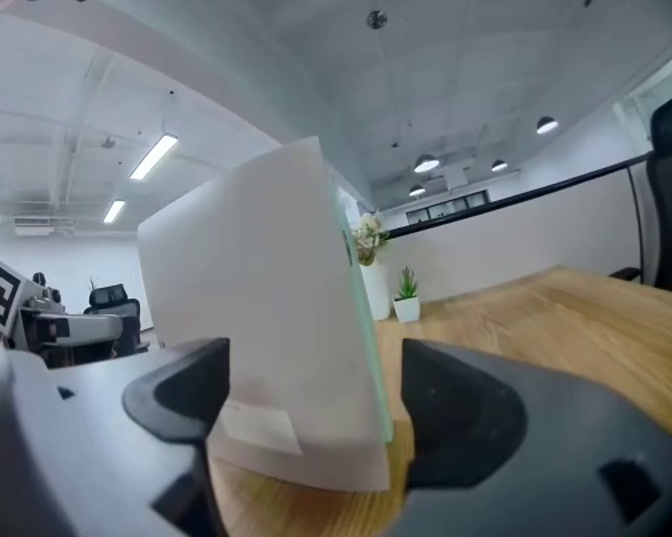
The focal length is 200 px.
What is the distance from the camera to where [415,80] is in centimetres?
240.4

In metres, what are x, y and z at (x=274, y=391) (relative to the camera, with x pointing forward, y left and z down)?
(0.146, 0.047, 0.100)

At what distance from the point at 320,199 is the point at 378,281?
50.8 cm

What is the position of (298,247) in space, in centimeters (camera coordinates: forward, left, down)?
(12.6, 2.4, -1.3)

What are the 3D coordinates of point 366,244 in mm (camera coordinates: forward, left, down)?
(549, -83, -65)

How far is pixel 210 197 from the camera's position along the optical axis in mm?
134

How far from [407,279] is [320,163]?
1.586ft

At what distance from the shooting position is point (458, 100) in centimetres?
289.8

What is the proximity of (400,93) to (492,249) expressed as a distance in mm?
3710

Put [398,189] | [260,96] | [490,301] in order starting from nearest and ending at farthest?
[490,301] → [260,96] → [398,189]

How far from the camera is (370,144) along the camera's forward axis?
4099mm

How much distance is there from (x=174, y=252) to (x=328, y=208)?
15.2cm

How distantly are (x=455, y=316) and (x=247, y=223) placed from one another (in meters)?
0.537

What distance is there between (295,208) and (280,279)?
1.89 inches

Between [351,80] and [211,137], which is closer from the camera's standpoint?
[351,80]

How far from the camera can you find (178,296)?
0.519 ft

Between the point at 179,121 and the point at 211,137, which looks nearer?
the point at 179,121

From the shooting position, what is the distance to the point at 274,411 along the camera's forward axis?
15.0 centimetres

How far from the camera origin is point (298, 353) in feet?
0.448

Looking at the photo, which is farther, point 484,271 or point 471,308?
point 484,271

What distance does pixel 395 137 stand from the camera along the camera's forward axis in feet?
13.144

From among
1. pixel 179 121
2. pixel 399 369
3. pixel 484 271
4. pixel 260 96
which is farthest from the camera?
pixel 179 121

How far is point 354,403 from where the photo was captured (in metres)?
0.135
